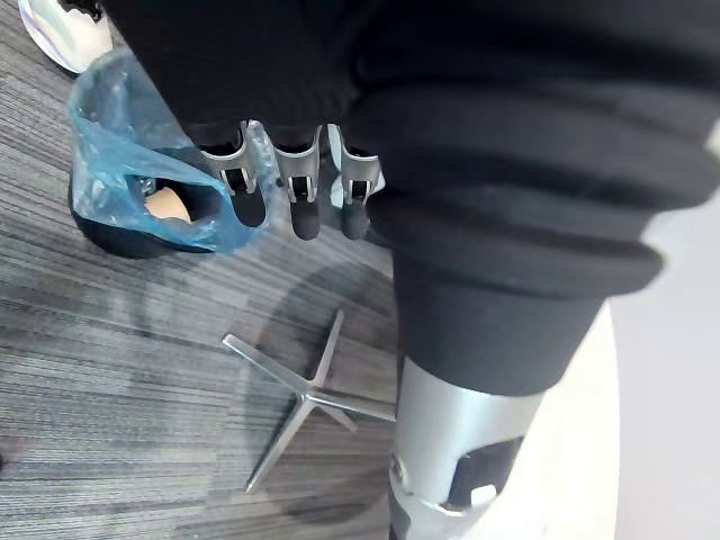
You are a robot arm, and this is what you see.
the point at (91, 19) camera depth ... 520 millimetres
the point at (581, 165) range from camera ... 50 millimetres
the point at (35, 266) depth ... 488 millimetres
the point at (685, 383) range from camera ... 714 millimetres
depth margin the point at (42, 24) over the point at (456, 317) ... 410 millimetres
depth to the point at (32, 129) ... 478 millimetres
